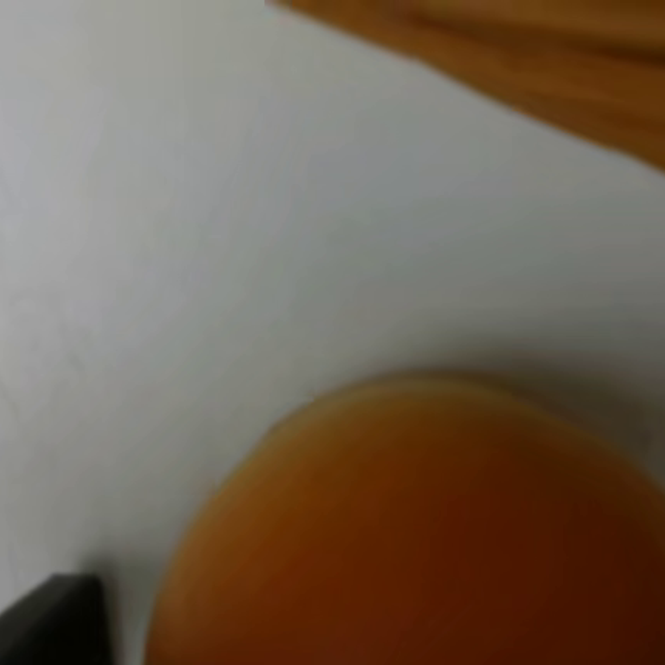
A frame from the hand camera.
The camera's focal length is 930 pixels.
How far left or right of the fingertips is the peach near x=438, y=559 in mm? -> left: 2 millimetres
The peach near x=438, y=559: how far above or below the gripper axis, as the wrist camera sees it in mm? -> up: 26 millimetres
